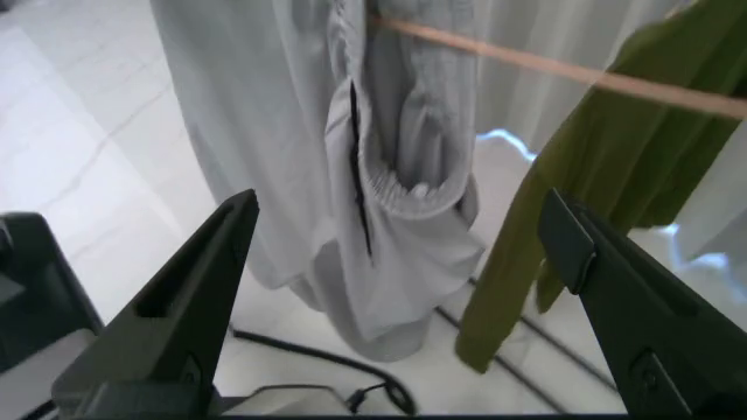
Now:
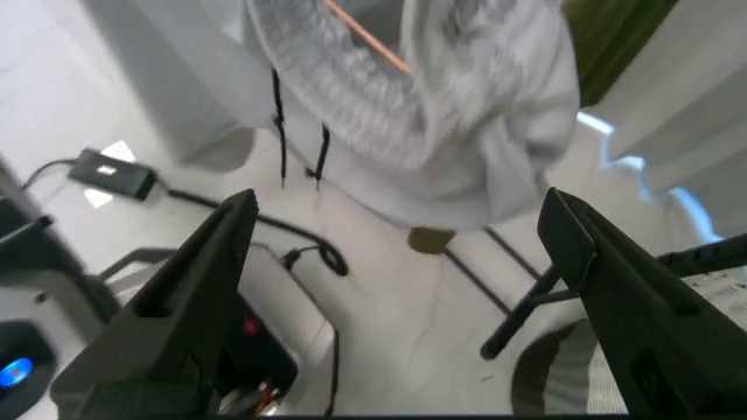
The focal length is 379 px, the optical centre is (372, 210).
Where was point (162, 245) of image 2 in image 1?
[228, 391]
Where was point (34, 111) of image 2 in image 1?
[125, 267]
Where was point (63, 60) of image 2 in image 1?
[152, 220]
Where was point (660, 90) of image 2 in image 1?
[719, 185]
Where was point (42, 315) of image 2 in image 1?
out of view
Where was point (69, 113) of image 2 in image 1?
[152, 266]
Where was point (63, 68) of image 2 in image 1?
[151, 227]
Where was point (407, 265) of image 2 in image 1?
[482, 399]
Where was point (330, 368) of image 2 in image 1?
out of view
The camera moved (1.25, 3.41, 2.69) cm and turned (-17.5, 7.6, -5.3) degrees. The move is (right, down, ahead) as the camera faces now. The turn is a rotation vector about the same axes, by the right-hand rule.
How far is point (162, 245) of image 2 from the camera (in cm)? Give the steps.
Same point in image 1: (228, 391)
Lens distortion: small
Without the rotation = (228, 391) rotated by (17.5, -7.6, 5.3) degrees = (172, 255)
Parallax in x = 172 - 162 = 10 px
Pixels from centre = 172 - 372 = -200 px
Depth = (focal length * move right - pixels from centre * move ahead) / parallax = (379 * 1.25 - (-200) * 2.69) / 10 = (473.75 - (-538)) / 10 = 1011.75 / 10 = 101.2 cm
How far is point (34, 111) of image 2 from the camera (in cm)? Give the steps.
Same point in image 1: (125, 267)
Lens distortion: too large to triangulate
Estimated depth ≈ 111.5 cm
